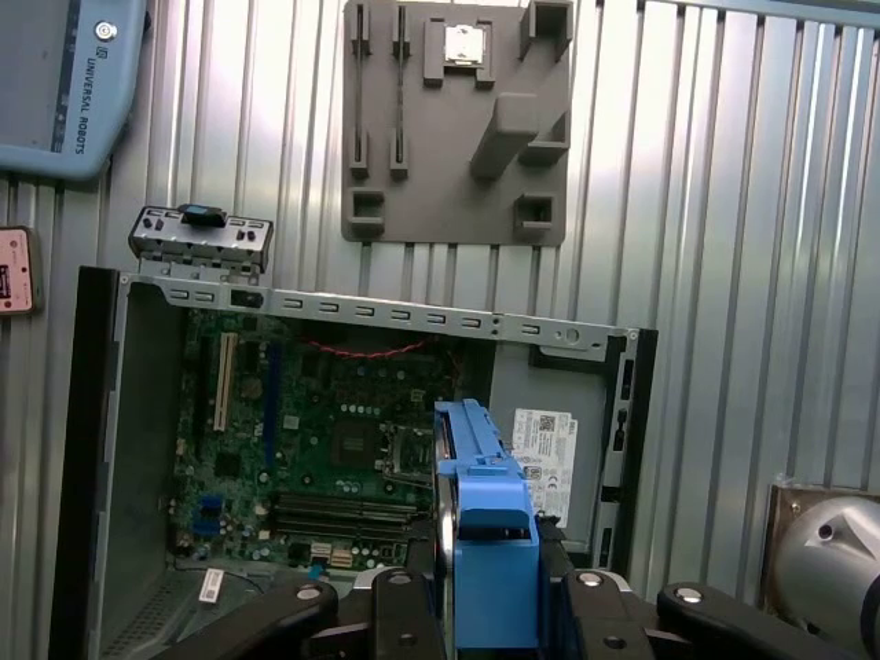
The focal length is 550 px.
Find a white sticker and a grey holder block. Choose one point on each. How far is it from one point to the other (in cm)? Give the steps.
White sticker: at (545, 436), depth ≈ 35.7 cm
Grey holder block: at (512, 129), depth ≈ 36.2 cm
Difference in the image plane ≈ 20.5 cm
Depth difference = 36.2 - 35.7 = 0.5 cm
Straight-line distance = √(difference in the image plane² + depth difference²) = √(20.5² + 0.5²) = 20.5 cm
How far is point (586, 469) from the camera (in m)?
0.360
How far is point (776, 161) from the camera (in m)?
0.523
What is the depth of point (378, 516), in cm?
49.0
